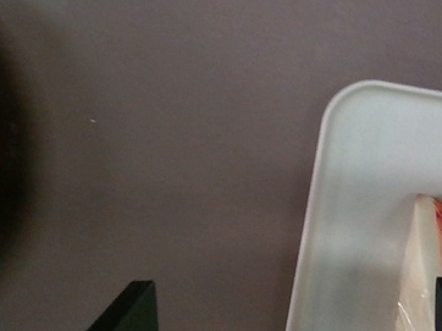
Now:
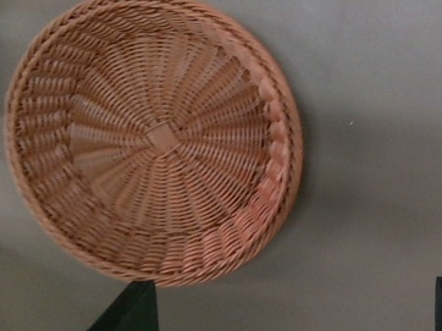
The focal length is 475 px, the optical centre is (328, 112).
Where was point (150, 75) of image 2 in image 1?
out of view
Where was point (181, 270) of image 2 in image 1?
out of view
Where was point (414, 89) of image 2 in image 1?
[173, 69]
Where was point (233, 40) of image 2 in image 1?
out of view
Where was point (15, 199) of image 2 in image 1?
out of view
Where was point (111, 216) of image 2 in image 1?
out of view
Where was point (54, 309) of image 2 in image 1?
out of view
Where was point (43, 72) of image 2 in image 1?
out of view
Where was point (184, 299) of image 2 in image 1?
out of view
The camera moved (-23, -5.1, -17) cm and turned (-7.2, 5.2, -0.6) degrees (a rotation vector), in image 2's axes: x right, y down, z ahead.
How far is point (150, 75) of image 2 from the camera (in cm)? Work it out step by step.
Same point in image 1: out of view, so can't triangulate
Depth by eye: about 49.2 cm
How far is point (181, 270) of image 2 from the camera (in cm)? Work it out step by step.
Same point in image 1: out of view, so can't triangulate
Depth by eye: about 48.2 cm
